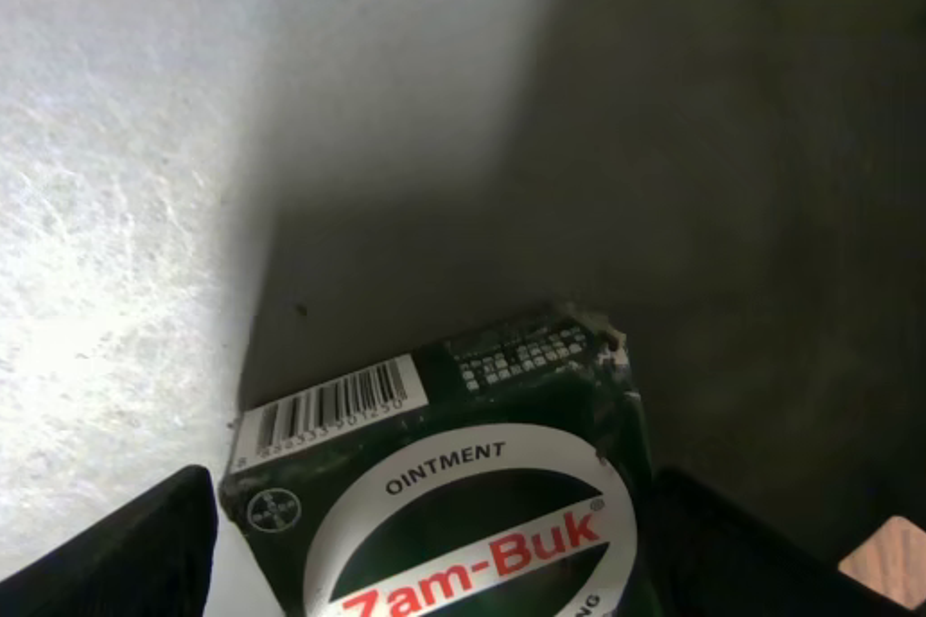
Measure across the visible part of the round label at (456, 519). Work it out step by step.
Physical span ≈ 4.9 cm
Endpoints: (323, 521), (633, 518)
Apparent span = √((633 - 323)² + (521 - 518)²) = 310 px
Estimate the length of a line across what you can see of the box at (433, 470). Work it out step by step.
Physical span ≈ 6.4 cm
Endpoints: (222, 484), (646, 457)
Apparent span = √((646 - 222)² + (484 - 457)²) = 425 px
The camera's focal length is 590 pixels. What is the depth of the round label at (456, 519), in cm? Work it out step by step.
Depth = focal length × physical span / apparent span = 590 × 4.9 / 310 = 9.3 cm
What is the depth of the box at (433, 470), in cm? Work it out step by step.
Depth = focal length × physical span / apparent span = 590 × 6.4 / 425 = 8.9 cm
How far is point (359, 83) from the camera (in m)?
0.087
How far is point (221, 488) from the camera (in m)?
0.082
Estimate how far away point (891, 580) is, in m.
0.110
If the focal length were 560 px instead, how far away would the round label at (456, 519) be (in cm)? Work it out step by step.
Depth = focal length × physical span / apparent span = 560 × 4.9 / 310 = 8.9 cm
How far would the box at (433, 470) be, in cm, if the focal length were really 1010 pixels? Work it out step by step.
Depth = focal length × physical span / apparent span = 1010 × 6.4 / 425 = 15.2 cm
